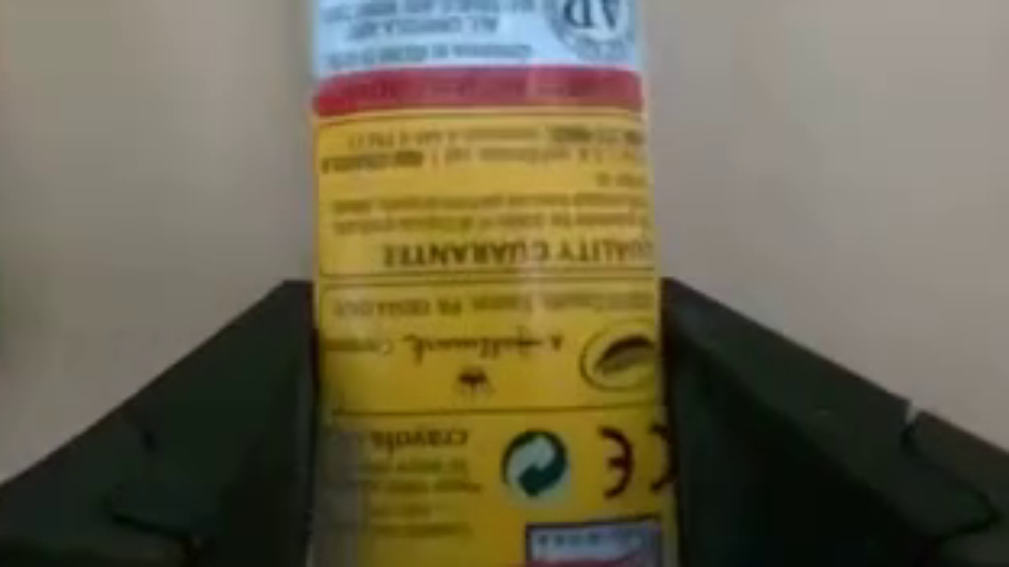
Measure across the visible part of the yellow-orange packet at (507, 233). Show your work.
Real size ≈ 3.1 cm
Opposite edges: (315, 239), (653, 230)
Size in pixels = √((653 − 315)² + (239 − 230)²) = 338 px
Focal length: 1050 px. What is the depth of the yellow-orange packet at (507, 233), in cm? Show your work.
Depth = focal length × real size ÷ size in pixels = 1050 × 3.1 ÷ 338 = 9.6 cm
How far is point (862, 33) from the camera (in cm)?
11.8
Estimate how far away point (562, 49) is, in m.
0.094
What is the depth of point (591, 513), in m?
0.089
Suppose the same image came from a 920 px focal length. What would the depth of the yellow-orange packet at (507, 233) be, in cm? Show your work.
Depth = focal length × real size ÷ size in pixels = 920 × 3.1 ÷ 338 = 8.4 cm
